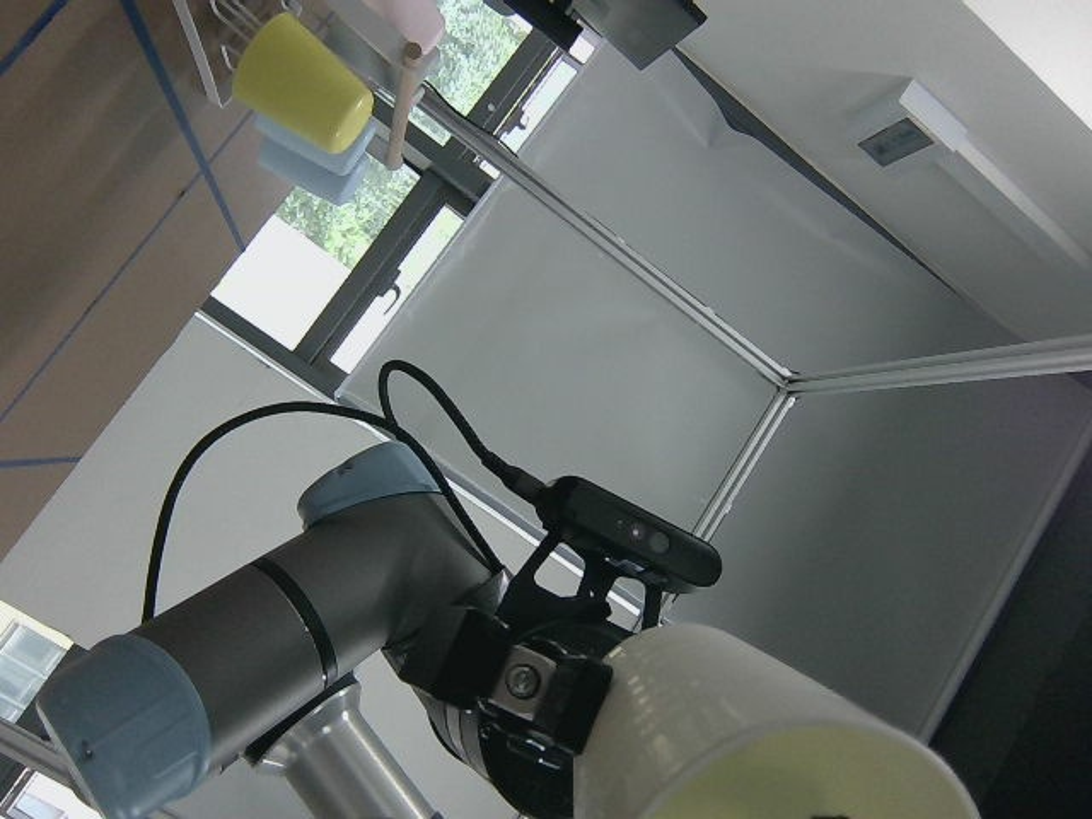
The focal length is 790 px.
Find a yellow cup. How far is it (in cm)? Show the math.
Pixel: (290, 77)
Opposite edges: (278, 123), (330, 53)
Size in pixels = √((330 - 278)² + (123 - 53)²) = 87 px
True size ≈ 6.4 cm
Distance from the camera = focal length · true size / size in pixels = 790 · 6.4 / 87 = 58.1 cm
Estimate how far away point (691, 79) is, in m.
2.87
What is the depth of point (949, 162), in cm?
252.6
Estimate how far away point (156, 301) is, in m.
1.02
